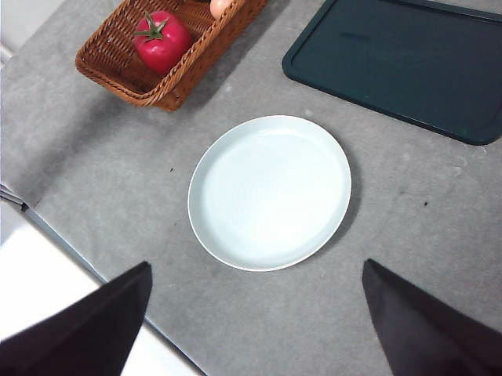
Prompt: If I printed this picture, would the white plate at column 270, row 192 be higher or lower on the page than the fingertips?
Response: Higher.

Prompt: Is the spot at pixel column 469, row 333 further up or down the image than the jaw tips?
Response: Down.

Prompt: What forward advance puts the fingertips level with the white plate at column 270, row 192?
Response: Approx. 26.7 centimeters.

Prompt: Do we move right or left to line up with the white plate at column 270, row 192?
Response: Right.

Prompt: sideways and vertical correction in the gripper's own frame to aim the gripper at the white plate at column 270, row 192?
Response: Right by 1.4 centimeters / down by 7.8 centimeters.

